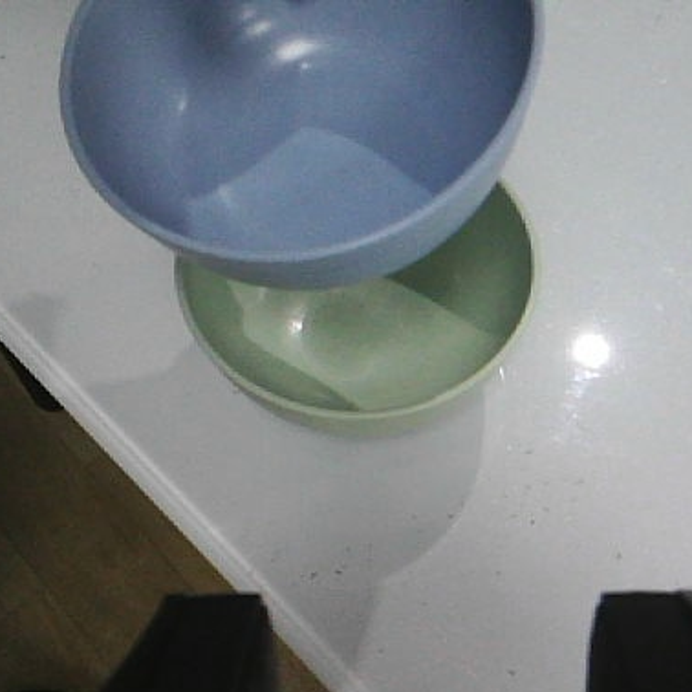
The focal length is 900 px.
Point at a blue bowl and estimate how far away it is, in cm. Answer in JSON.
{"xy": [297, 141], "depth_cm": 32.8}
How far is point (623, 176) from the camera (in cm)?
43.4
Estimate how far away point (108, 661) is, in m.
1.147
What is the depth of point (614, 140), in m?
0.445
